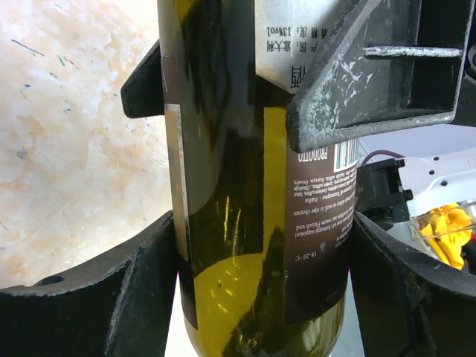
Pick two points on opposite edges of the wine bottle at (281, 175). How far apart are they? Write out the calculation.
Real size ≈ 6.6 cm
Edge pixels: (171, 183), (356, 170)
Apparent size = sqrt((356 - 171)^2 + (183 - 170)^2) = 185 px
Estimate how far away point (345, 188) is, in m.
0.11
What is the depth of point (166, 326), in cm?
11.7
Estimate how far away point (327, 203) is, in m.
0.11
